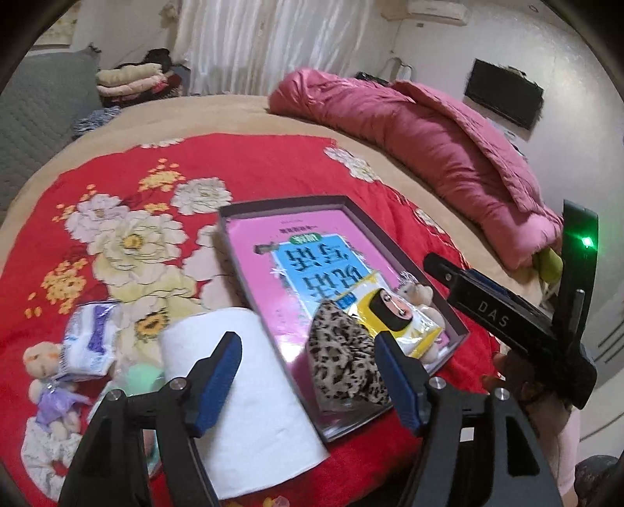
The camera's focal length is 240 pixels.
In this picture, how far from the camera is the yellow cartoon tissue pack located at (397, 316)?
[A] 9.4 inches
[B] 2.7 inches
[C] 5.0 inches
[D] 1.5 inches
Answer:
A
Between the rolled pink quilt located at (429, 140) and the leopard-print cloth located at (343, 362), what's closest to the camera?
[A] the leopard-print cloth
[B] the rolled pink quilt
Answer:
A
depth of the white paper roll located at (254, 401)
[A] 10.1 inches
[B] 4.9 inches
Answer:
B
